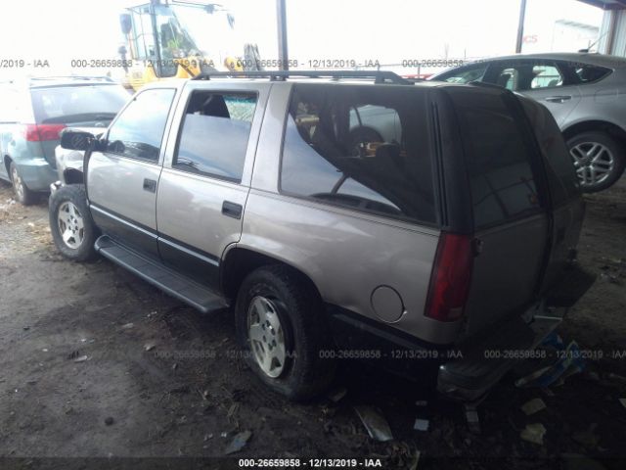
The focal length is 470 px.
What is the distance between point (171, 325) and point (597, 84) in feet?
19.8

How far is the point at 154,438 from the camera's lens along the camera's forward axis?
2.48 m

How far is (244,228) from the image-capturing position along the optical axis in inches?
105

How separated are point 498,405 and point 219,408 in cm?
162

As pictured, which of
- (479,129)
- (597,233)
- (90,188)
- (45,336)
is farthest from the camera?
(597,233)

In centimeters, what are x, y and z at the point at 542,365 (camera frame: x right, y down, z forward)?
(144, 82, 294)

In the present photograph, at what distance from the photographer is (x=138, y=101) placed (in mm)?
3838

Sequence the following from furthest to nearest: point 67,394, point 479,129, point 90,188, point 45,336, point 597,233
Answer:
point 597,233
point 90,188
point 45,336
point 67,394
point 479,129

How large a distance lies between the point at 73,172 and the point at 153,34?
25.1ft

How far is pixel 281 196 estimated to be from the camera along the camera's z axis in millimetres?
2518

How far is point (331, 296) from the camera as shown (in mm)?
2338

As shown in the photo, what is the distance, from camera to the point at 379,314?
7.09ft

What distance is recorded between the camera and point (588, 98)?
6.16 metres

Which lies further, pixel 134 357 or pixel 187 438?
pixel 134 357

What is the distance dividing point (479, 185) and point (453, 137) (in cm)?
25

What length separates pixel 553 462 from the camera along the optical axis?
7.68 feet

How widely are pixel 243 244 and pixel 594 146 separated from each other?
566 centimetres

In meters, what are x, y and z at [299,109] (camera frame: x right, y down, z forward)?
(-0.07, -0.69, 2.55)

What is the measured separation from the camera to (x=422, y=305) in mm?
2000

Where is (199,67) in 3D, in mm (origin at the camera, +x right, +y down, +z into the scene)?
(-2767, -4074, 11336)

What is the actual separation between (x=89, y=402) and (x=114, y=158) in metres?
1.99

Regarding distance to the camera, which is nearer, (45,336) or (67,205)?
(45,336)

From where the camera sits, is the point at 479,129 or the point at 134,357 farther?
the point at 134,357
